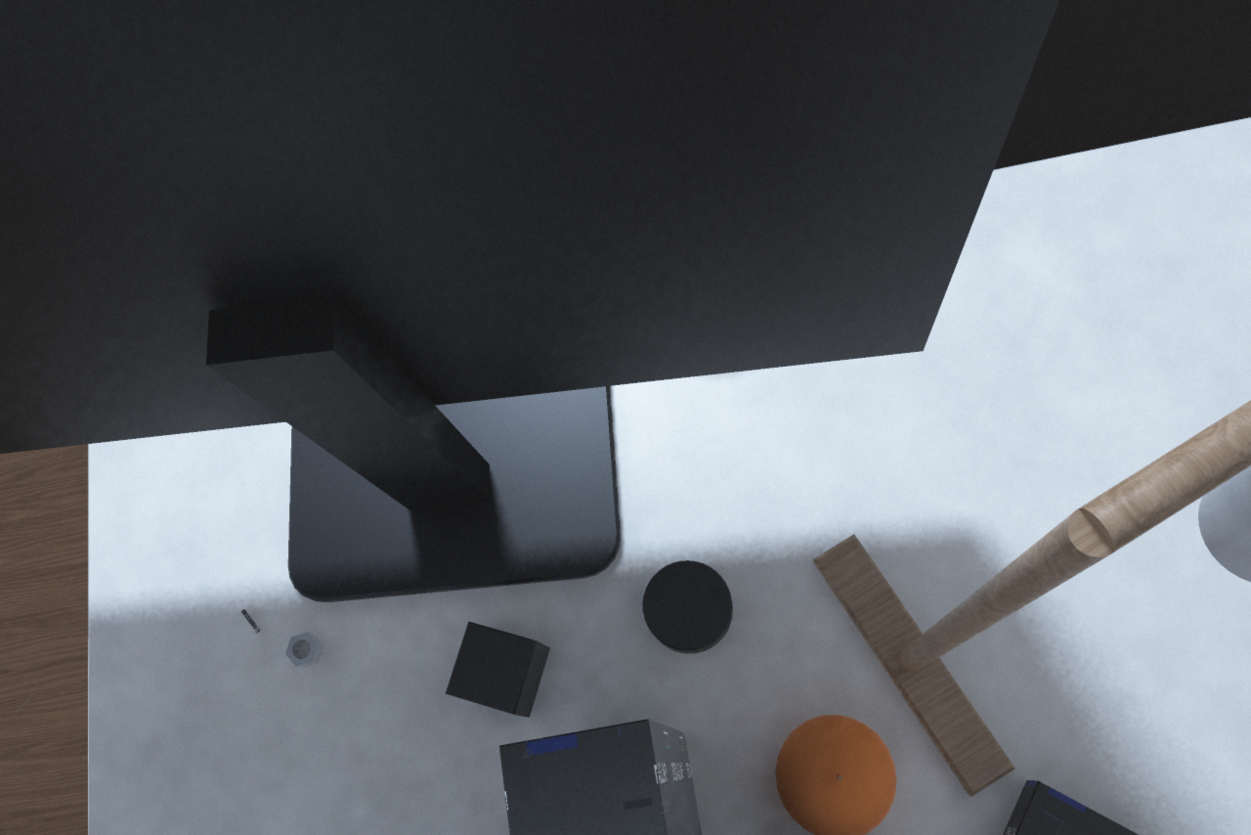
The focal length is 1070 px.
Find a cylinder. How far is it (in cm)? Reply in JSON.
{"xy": [687, 606], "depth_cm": 64.8}
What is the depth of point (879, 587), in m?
0.648
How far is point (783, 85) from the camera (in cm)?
33.6
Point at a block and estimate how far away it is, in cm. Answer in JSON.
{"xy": [497, 670], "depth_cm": 62.9}
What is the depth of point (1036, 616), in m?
0.643
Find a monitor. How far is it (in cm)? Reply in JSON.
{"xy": [471, 237], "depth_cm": 41.4}
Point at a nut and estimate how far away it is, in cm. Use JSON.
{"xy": [296, 645], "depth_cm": 68.7}
